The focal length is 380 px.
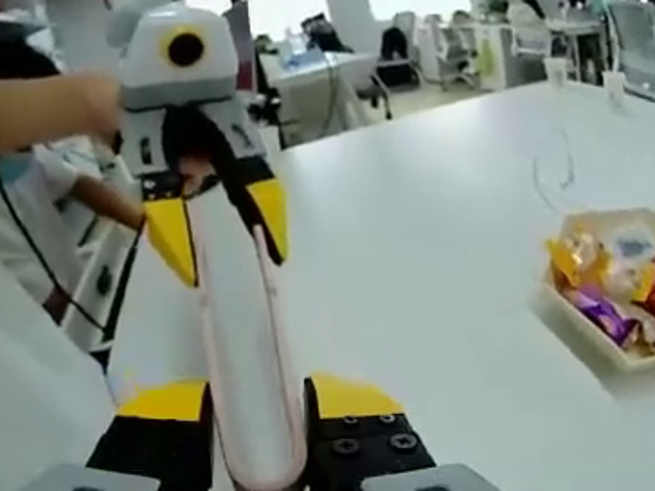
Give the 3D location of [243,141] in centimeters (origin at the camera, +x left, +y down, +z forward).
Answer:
(5.1, -6.5, 22.7)

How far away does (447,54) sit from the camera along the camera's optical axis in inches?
155.92

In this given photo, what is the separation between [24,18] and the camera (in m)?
1.797

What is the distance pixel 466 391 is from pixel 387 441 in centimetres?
21.3

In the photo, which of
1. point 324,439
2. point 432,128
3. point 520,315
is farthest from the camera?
point 432,128

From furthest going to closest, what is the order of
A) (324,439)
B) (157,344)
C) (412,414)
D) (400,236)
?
(400,236) > (157,344) > (412,414) > (324,439)

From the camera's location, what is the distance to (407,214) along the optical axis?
482 millimetres

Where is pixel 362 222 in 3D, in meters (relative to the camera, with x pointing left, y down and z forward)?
(-0.045, -0.029, 0.490)

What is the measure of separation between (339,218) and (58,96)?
36.9 centimetres

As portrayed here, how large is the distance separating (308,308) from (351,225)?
0.154 metres

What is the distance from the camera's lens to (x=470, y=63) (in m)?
3.880

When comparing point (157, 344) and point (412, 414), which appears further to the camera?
point (157, 344)

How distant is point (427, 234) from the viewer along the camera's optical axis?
1.436 ft

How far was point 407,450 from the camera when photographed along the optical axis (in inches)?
2.82

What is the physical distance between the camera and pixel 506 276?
1.142 feet

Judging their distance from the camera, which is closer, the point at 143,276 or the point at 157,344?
the point at 157,344

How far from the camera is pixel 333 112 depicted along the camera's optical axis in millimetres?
2310

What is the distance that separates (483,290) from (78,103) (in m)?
0.412

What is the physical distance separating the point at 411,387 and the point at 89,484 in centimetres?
25.5

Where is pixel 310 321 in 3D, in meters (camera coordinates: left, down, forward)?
(0.015, 0.071, 0.355)

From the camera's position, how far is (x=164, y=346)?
35.2 centimetres

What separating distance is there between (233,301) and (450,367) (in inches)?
9.24
